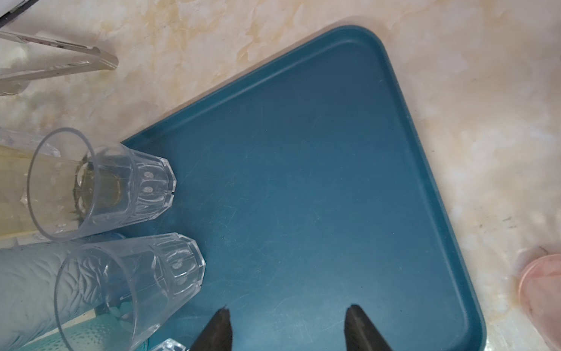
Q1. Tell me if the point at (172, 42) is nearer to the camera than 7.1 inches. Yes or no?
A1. No.

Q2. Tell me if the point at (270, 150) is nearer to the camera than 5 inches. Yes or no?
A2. No.

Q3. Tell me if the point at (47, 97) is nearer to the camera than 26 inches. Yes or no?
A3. Yes.

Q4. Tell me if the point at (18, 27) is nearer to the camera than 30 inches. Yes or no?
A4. Yes.

